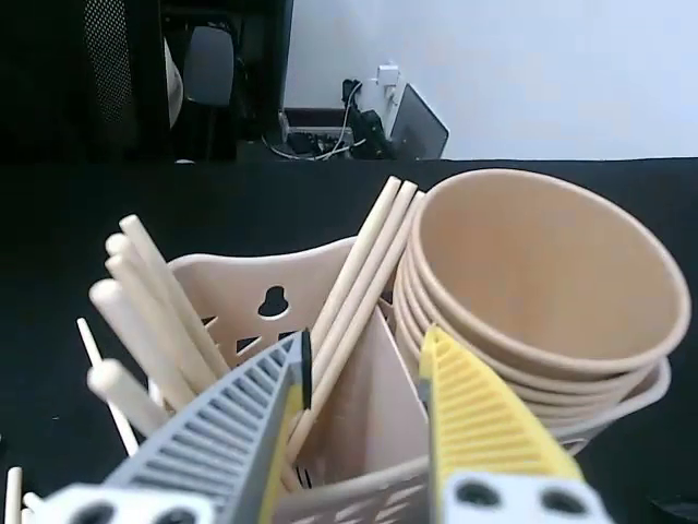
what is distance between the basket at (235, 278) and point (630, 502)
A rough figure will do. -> 0.28 m
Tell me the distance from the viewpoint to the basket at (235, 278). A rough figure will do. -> 0.16 m
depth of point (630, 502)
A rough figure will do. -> 0.29 m
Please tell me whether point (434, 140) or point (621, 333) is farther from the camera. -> point (434, 140)
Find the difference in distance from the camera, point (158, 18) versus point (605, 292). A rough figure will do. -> 0.31 m
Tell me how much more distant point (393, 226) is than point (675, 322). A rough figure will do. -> 0.03 m
